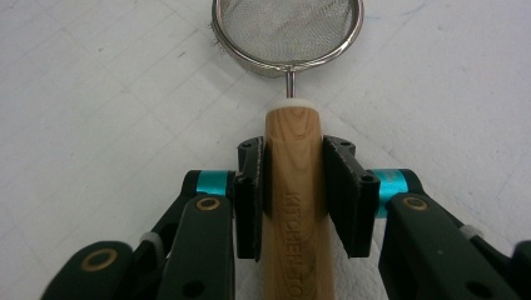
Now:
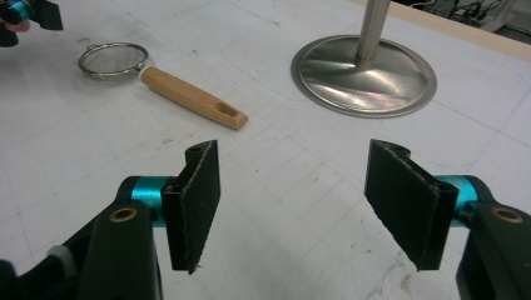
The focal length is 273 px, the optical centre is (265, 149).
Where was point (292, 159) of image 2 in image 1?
[154, 26]
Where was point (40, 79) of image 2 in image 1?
out of view
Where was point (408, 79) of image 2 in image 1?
out of view
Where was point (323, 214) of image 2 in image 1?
[185, 100]
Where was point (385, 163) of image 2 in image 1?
on the gripper
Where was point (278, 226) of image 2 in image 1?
[120, 122]
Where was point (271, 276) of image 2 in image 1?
[100, 189]
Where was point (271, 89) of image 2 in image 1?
out of view
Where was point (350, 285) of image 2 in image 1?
hidden
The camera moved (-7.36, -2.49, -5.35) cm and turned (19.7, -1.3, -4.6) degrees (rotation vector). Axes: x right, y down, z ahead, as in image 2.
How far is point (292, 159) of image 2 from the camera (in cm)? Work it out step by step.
Same point in image 1: (154, 26)
Lens distortion: small
With the camera's turn undone = (154, 26) rotated by (-19.7, 1.3, 4.6) degrees = (176, 121)
Disparity in x = 176 − 292 = -116 px
Pixels from centre = 176 − 265 = -89 px
Depth = (focal length × move right − pixels from centre × move ahead) ÷ disparity = (273 × (-7.36) − (-89) × (-5.35)) ÷ (-116) = (-2009.28 − 476.15) ÷ (-116) = -2485.43 ÷ (-116) = 21.4 cm
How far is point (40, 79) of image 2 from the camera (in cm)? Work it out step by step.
Same point in image 1: out of view, so can't triangulate
Depth ≈ 29.7 cm
